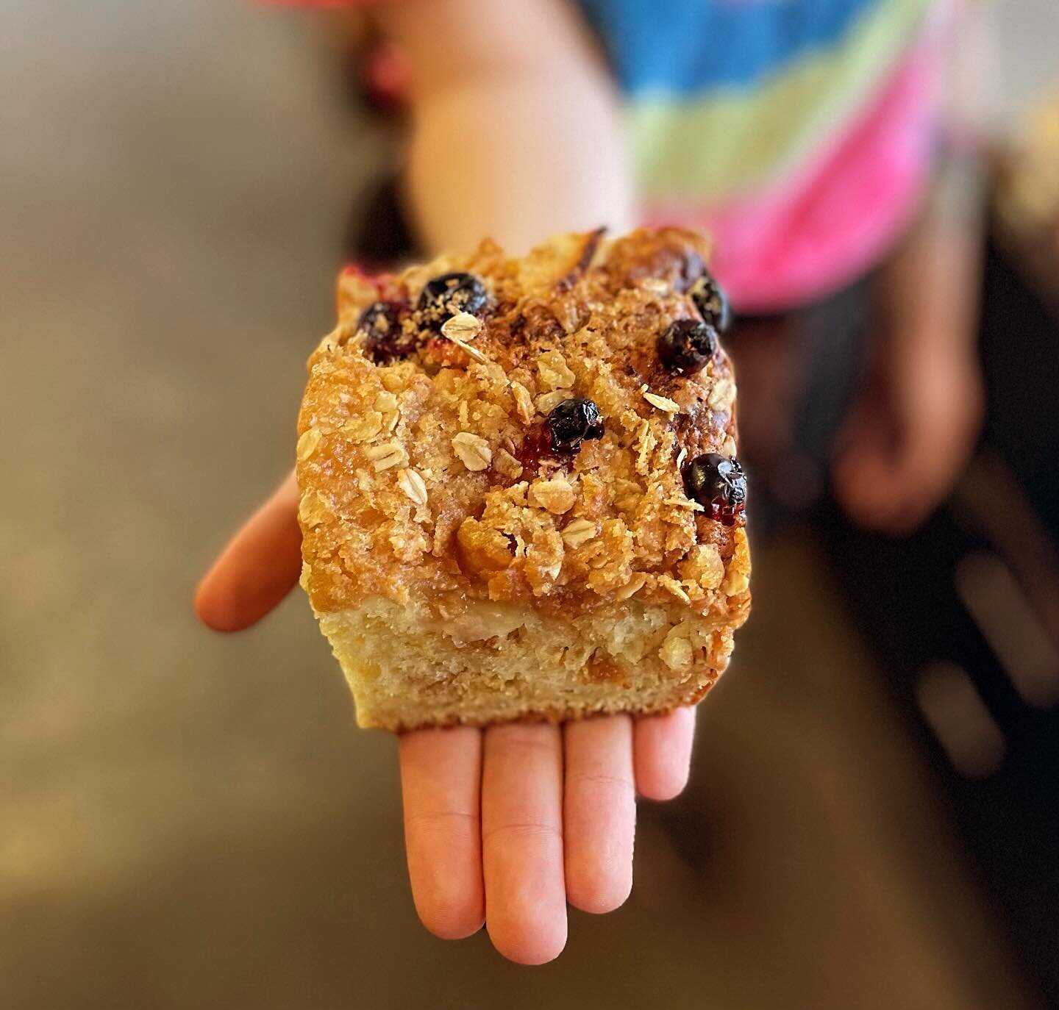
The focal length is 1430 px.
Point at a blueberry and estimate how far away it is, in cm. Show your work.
Pixel: (452, 296)
Endpoints: (418, 305), (485, 289)
Apparent span = √((485 − 418)² + (305 − 289)²) = 69 px
Physical span ≈ 1.2 cm
Distance = focal length × physical span / apparent span = 1430 × 1.2 / 69 = 24.9 cm
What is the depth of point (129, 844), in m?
0.35
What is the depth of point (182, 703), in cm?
37.0
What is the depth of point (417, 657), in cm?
25.2
